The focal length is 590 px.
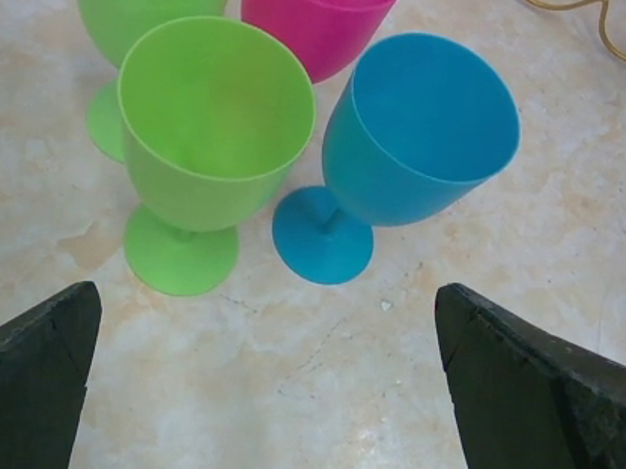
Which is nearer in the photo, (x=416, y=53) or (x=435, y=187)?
(x=435, y=187)

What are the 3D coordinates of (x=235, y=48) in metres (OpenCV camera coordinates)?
(-0.036, -0.086, 0.268)

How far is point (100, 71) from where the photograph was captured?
0.414m

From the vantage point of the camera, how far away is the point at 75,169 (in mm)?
380

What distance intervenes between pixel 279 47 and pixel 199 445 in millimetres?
227

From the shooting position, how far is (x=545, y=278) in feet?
1.512

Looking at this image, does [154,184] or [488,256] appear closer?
[154,184]

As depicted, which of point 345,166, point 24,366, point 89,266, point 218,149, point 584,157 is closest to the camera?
point 24,366

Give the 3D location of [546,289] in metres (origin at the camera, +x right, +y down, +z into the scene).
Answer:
(0.175, 0.041, 0.458)

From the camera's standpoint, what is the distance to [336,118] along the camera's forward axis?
0.281 m

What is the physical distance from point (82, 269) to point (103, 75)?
0.149 m

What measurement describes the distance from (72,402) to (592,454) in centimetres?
10.1

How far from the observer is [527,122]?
52.2 centimetres

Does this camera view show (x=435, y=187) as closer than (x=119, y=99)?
No

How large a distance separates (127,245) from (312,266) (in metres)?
0.124

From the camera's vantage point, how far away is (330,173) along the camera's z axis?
0.302 m

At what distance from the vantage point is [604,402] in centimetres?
7.9

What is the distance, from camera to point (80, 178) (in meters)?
0.379

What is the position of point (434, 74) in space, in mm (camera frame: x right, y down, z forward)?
(62, -83, 307)

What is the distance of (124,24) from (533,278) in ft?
1.126

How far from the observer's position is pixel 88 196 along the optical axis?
0.376 meters

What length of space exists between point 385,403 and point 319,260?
102mm

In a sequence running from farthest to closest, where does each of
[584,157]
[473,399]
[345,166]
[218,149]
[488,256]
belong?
1. [584,157]
2. [488,256]
3. [218,149]
4. [345,166]
5. [473,399]
